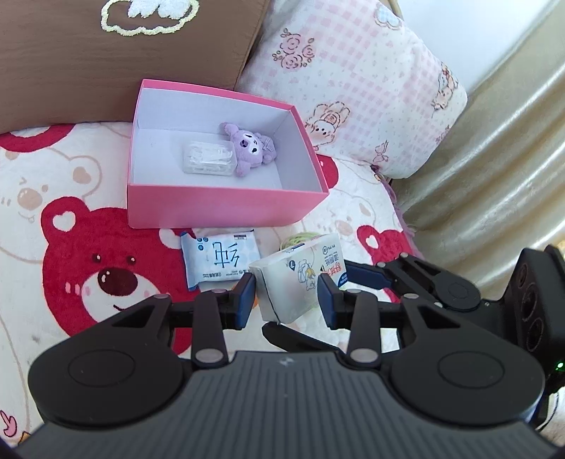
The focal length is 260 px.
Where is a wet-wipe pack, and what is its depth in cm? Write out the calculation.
Position in the image: (297, 282)
Opposite edges: (289, 247), (311, 308)
Size in pixels = √((311 - 289)² + (308 - 247)²) = 65 px
Real size ≈ 4.1 cm
Depth = focal length · real size / size in pixels = 260 · 4.1 / 65 = 16.4 cm
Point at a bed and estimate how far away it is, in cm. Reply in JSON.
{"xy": [70, 212], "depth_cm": 28.6}
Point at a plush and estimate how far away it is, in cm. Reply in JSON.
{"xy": [249, 147], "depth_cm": 46.8}
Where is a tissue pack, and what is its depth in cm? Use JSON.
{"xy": [219, 258], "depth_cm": 36.3}
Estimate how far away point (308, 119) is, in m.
0.531
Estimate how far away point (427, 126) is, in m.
0.635
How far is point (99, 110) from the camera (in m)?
0.341
